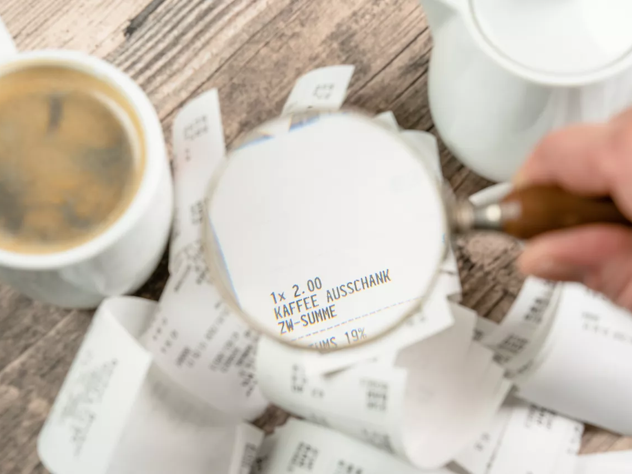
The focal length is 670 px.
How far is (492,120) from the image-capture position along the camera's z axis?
354 mm

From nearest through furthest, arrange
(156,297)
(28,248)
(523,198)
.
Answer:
(523,198), (28,248), (156,297)

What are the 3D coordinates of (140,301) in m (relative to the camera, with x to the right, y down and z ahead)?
(-0.11, 0.04, 0.41)

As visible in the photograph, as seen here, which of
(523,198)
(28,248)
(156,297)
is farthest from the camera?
(156,297)

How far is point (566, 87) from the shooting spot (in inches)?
12.1

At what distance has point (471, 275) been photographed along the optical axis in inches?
16.7

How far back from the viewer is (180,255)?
16.0 inches

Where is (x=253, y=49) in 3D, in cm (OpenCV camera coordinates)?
(-4, -12, 44)

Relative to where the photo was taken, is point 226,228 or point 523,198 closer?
point 523,198

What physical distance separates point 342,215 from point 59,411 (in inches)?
8.0

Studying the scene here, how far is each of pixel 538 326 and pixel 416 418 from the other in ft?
0.31

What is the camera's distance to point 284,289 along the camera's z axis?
386 millimetres

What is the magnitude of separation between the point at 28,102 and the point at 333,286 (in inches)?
7.8

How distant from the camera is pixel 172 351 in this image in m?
0.40

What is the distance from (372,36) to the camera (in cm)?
44

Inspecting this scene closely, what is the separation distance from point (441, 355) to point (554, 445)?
0.29ft

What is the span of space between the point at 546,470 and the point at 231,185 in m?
0.26

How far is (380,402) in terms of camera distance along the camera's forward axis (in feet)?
1.19

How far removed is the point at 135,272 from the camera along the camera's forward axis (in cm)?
38

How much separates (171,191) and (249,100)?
0.09 meters

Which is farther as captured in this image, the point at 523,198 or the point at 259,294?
the point at 259,294

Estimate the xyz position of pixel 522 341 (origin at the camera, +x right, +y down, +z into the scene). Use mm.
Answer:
(127, 64, 416)
